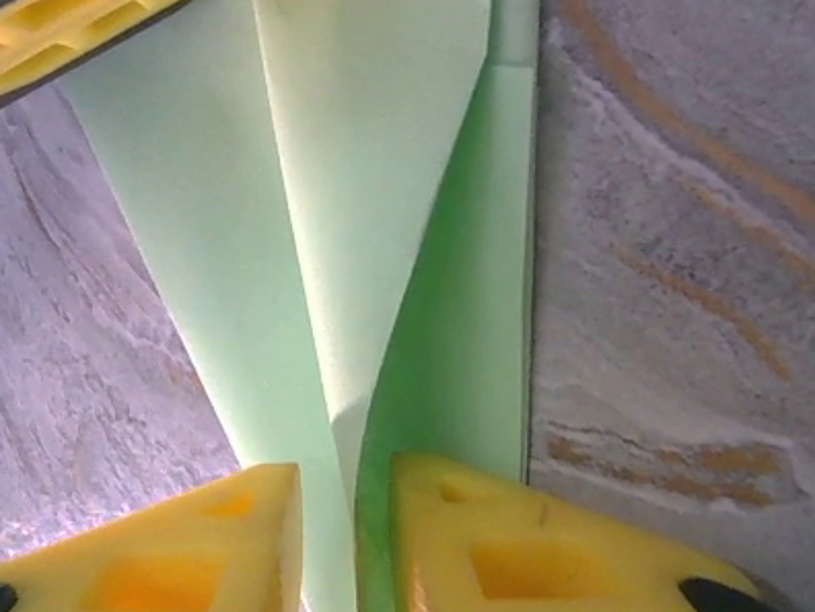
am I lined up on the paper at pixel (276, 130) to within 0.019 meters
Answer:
Nope.
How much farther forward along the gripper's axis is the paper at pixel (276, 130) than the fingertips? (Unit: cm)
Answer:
Roughly 3.2 centimeters.
